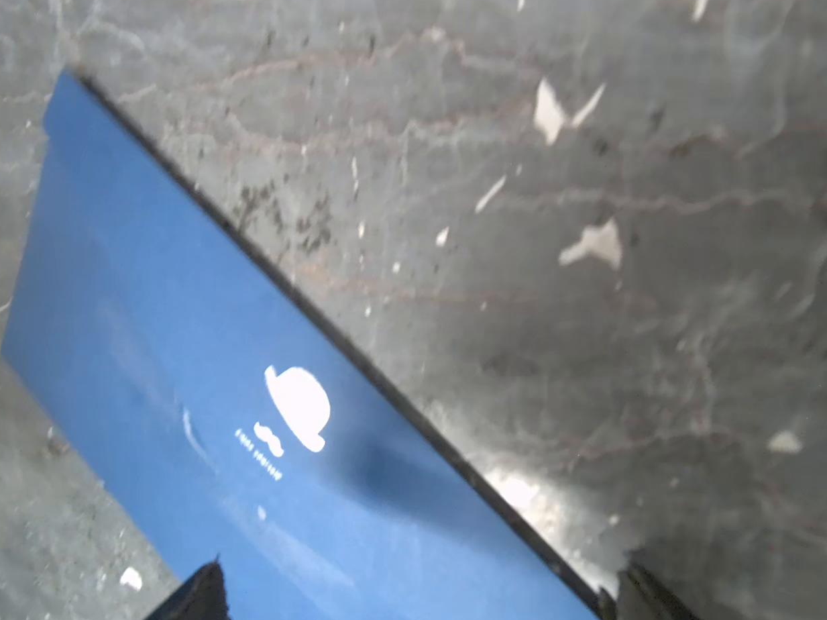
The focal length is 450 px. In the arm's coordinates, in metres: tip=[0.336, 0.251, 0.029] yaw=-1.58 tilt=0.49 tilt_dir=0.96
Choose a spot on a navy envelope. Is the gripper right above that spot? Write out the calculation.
Navy envelope: at (225, 316)
Where the gripper would land: (448, 535)
Error right in the image ≈ -0.065 m
Error up in the image ≈ 0.047 m
Image right, in the arm's axes = (cos(yaw), sin(yaw)) = (cos(-1.58), sin(-1.58)) = (-0.009, -1.000)
Image up, in the arm's axes = (-sin(yaw), cos(yaw)) = (1.000, -0.009)
Move = error right * image right + error up * image up = -0.065 * (-0.009, -1.000) + 0.047 * (1.000, -0.009) = (0.048, 0.065) m
Goal = tip + move = (0.336, 0.251) + (0.048, 0.065) = (0.384, 0.316) m
Length of the move = sqrt(0.048^2 + 0.065^2) = 0.081 m
Lined up (within 0.02 m)? 0.081 >= 0.02, so no
